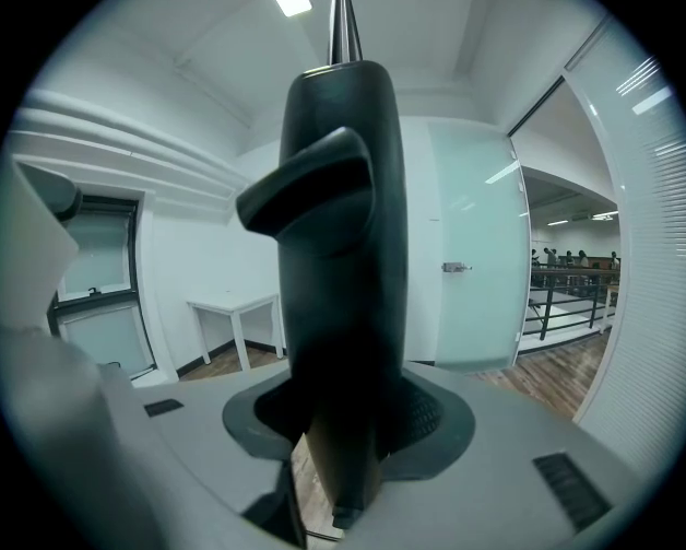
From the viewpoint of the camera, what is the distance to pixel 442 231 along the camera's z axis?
1283 mm

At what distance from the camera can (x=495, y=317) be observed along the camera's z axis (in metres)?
1.20

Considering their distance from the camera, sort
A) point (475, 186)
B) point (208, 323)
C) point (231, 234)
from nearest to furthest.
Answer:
1. point (475, 186)
2. point (208, 323)
3. point (231, 234)

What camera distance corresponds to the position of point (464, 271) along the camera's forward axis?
4.128 feet

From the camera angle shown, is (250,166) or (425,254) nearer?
(425,254)

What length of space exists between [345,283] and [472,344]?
1.88 m

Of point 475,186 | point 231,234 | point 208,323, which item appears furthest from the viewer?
point 231,234

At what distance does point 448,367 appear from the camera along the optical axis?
1.37 meters

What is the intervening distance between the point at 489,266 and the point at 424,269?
62.7cm

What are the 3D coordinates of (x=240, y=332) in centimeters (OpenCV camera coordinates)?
(-86.7, 49.0, 123.5)

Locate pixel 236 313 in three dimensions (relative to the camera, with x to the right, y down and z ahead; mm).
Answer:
(-867, 311, 1197)

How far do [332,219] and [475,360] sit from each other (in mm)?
2015

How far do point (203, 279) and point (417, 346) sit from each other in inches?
96.25

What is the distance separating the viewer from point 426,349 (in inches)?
55.99

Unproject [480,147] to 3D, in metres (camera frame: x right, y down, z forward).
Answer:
(1.332, -1.253, 1.072)

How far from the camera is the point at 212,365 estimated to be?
148.2cm

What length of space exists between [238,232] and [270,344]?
4.797ft

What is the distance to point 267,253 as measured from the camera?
1.76 m

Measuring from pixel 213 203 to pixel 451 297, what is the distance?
2833 mm

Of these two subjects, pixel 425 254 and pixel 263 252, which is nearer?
pixel 425 254

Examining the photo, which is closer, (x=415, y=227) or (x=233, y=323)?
(x=233, y=323)

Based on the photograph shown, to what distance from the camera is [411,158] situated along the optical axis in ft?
4.21

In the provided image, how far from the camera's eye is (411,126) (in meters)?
1.24
